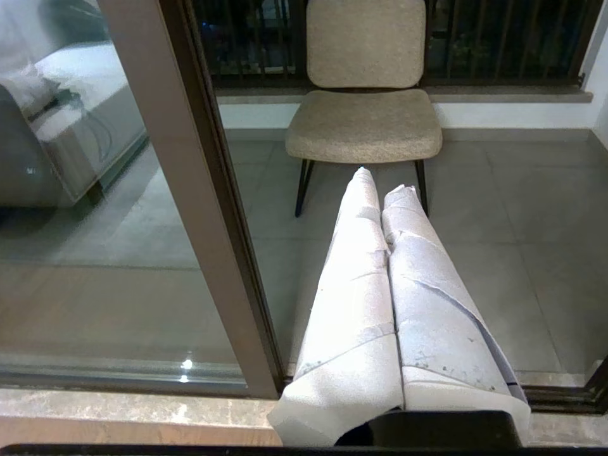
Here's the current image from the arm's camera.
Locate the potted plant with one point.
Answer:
This photo doesn't show any potted plant.
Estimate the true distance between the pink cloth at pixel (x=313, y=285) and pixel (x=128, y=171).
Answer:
I can't find the pink cloth in this picture.
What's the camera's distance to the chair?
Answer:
I'd estimate 1922 millimetres.
